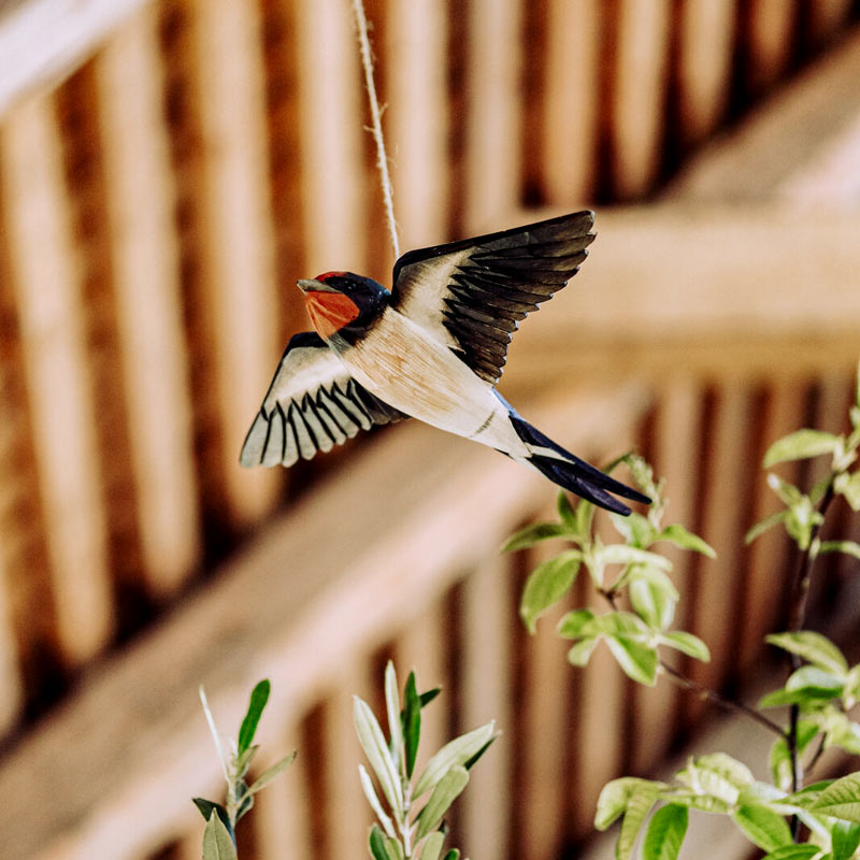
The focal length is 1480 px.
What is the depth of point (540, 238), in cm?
60.5
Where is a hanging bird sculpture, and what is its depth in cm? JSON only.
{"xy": [427, 354], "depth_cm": 66.2}
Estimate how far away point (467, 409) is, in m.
0.661
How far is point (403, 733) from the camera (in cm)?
76.7
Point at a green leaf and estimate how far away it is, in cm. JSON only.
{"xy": [377, 753], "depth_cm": 72.8}
